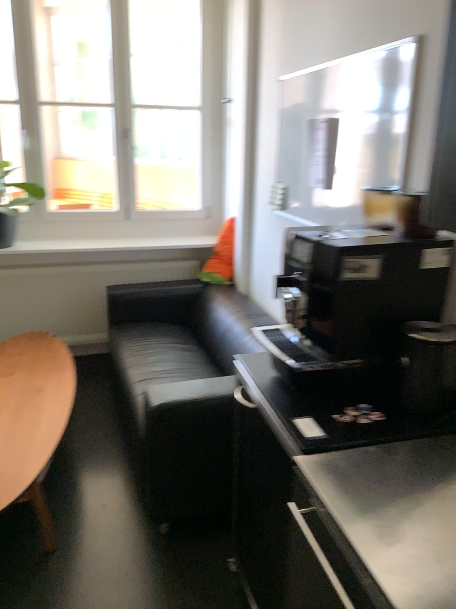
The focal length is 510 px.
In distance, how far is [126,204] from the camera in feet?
12.3

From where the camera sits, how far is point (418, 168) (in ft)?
4.60

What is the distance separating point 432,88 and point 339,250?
478 millimetres

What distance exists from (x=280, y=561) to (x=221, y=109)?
10.3ft

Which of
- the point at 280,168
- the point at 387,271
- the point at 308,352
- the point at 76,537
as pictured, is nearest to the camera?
the point at 387,271

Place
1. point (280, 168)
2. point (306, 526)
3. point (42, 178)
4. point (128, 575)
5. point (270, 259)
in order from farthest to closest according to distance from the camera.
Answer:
point (42, 178), point (270, 259), point (280, 168), point (128, 575), point (306, 526)

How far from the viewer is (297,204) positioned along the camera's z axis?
2.66m

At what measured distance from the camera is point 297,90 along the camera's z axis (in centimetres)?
258

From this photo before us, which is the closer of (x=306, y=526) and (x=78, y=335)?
(x=306, y=526)

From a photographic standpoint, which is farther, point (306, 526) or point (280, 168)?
point (280, 168)

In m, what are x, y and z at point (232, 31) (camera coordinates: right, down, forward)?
(0.04, -1.90, 3.61)

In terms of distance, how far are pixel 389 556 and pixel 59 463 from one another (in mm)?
2069

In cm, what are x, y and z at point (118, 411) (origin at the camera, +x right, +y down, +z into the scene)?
(-67, 70, 313)

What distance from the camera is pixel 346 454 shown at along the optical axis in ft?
3.91

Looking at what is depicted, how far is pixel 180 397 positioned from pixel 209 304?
124cm

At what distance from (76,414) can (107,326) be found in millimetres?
674

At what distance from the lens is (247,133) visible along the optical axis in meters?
3.37

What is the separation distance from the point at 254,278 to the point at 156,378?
115 centimetres

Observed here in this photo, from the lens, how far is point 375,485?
42.8 inches

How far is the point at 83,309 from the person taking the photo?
373cm

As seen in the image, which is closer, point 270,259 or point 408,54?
point 408,54

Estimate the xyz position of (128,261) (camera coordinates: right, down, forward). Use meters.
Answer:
(-0.74, -0.27, 3.78)

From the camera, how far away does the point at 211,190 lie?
12.7 feet
